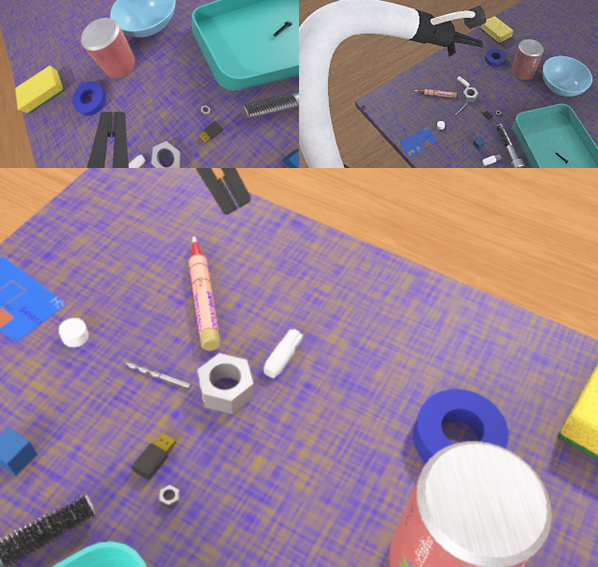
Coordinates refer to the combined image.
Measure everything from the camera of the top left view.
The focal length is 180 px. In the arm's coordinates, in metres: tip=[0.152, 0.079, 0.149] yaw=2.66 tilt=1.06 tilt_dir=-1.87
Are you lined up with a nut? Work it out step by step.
Nut: pixel (156, 156)
Going straight down, the gripper lands at: (156, 147)
Offset right in the image ≈ -0.001 m
Offset up in the image ≈ -0.012 m
Image right, in the arm's axes = (cos(yaw), sin(yaw)) = (cos(2.66), sin(2.66)) = (-0.886, 0.463)
Image up, in the arm's axes = (-sin(yaw), cos(yaw)) = (-0.463, -0.886)
Move = offset right × image right + offset up × image up = -0.001 × (-0.886, 0.463) + (-0.012) × (-0.463, -0.886) = (0.006, 0.010) m
Goal = tip + move = (0.152, 0.079) + (0.006, 0.010) = (0.158, 0.089) m
Distance to move = √(0.006² + 0.010²) = 0.012 m
Lined up (within 0.02 m)? 0.012 < 0.02, so yes
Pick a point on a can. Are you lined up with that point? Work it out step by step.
Can: pixel (109, 47)
Going straight down, the gripper lands at: (156, 147)
Offset right in the image ≈ -0.051 m
Offset up in the image ≈ 0.144 m
Image right, in the arm's axes = (cos(yaw), sin(yaw)) = (cos(2.66), sin(2.66)) = (-0.886, 0.463)
Image up, in the arm's axes = (-sin(yaw), cos(yaw)) = (-0.463, -0.886)
Move = offset right × image right + offset up × image up = -0.051 × (-0.886, 0.463) + 0.144 × (-0.463, -0.886) = (-0.021, -0.151) m
Goal = tip + move = (0.152, 0.079) + (-0.021, -0.151) = (0.131, -0.072) m
Distance to move = √((-0.021)² + (-0.151)²) = 0.152 m
Lined up (within 0.02 m)? 0.152 ≥ 0.02, so no
